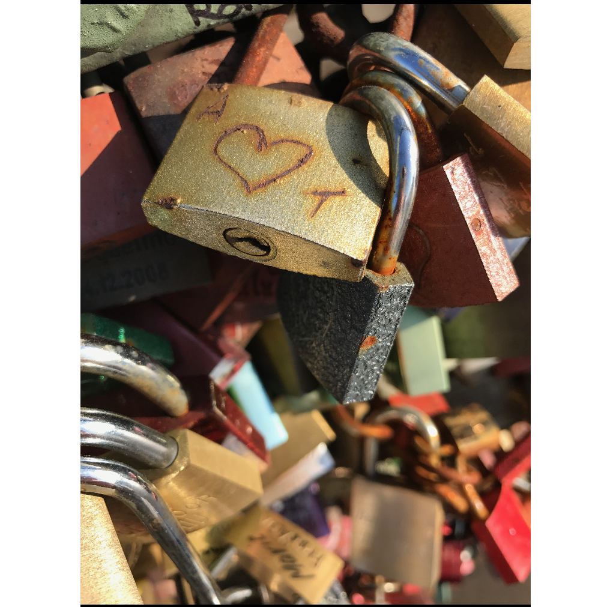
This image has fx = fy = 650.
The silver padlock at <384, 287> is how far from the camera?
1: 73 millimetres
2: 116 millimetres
2: 116 millimetres

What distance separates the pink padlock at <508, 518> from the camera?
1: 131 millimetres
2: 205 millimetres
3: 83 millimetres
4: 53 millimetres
2: 205 millimetres

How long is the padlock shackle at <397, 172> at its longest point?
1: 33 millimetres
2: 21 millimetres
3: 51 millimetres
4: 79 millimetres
1: 33 millimetres

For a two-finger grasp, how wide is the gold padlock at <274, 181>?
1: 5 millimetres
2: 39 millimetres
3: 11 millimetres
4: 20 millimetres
2: 39 millimetres

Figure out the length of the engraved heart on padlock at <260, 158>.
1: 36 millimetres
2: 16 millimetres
2: 16 millimetres

